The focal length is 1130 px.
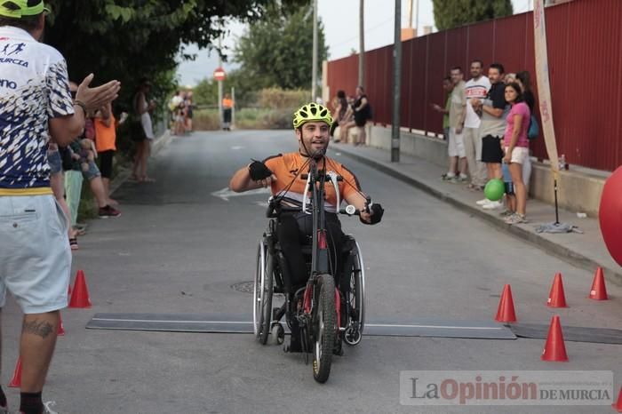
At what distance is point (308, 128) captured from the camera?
7.15 m

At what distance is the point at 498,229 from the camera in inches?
563

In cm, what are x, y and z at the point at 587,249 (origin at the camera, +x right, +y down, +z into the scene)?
(288, 44, 1180)

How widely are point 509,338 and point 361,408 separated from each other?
81.6 inches

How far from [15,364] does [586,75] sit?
10.6 metres

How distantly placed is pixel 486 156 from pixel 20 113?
11.1 m

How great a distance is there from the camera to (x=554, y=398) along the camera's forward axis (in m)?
6.21

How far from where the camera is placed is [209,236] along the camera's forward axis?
42.7ft

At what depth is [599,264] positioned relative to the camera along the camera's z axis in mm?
10930

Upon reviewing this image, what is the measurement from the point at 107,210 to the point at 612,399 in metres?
9.87

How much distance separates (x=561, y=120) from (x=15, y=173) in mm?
12238

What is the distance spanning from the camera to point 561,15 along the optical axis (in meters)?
16.5

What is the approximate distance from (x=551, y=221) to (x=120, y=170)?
11092 millimetres

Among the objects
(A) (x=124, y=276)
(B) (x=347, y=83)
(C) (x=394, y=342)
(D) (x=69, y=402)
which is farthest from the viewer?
(B) (x=347, y=83)

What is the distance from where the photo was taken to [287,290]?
700 centimetres

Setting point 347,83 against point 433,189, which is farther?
point 347,83

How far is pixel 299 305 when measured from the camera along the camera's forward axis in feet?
22.6

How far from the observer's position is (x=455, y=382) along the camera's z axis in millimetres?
6508

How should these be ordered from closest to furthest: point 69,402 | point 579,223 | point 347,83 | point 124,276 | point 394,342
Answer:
point 69,402
point 394,342
point 124,276
point 579,223
point 347,83

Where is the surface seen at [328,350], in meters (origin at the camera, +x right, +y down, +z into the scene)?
(0.10, 0.79, 6.23)

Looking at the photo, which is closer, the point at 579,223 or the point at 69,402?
the point at 69,402

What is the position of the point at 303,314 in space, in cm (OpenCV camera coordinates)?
(-4, 64, 671)

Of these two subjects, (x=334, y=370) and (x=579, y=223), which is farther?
(x=579, y=223)
